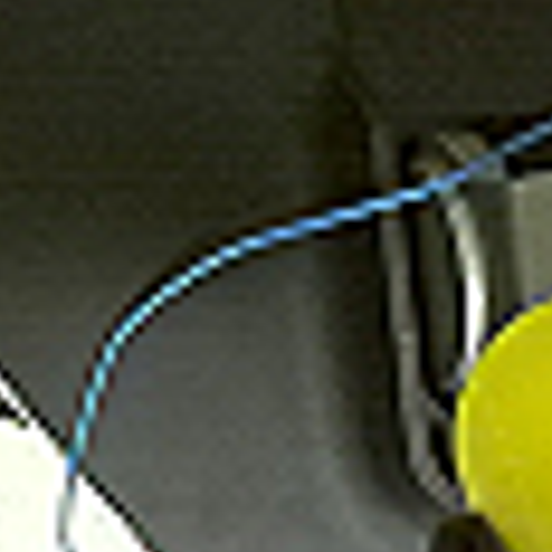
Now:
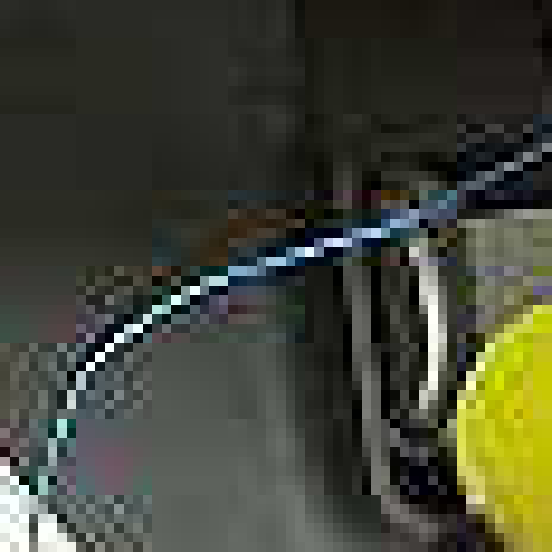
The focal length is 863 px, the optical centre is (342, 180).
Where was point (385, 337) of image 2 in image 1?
[424, 299]
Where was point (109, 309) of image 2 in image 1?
[146, 271]
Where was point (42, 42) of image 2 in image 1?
[76, 3]
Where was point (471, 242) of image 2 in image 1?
[512, 204]
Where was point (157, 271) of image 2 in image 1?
[194, 233]
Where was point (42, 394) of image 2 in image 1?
[80, 354]
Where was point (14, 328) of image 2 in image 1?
[49, 291]
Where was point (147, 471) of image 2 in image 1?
[183, 435]
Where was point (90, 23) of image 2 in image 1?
out of view
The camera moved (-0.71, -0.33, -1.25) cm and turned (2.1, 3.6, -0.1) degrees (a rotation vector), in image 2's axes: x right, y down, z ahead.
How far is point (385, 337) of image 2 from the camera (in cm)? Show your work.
Same point in image 1: (424, 299)
Lens distortion: small
Corrected for the turn = (424, 299) rotated by (-2.1, -3.6, 0.1) degrees = (370, 331)
Shift in x = 370 - 385 = -15 px
Pixels from centre = 370 - 342 = 28 px
Depth = (focal length · move right - pixels from centre · move ahead) / shift = (863 · (-0.71) - 28 · (-1.25)) / (-15) = (-612.73 - (-35)) / (-15) = -577.73 / (-15) = 38.5 cm
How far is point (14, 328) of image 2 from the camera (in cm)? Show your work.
Same point in image 1: (49, 291)
Lens distortion: small
Corrected for the turn = (49, 291) rotated by (-2.1, -3.6, 0.1) degrees = (-15, 326)
Shift in x = -15 - 14 = -29 px
Pixels from centre = -15 - 342 = -357 px
Depth = (focal length · move right - pixels from centre · move ahead) / shift = (863 · (-0.71) - (-357) · (-1.25)) / (-29) = (-612.73 - 446.25) / (-29) = -1058.98 / (-29) = 36.5 cm
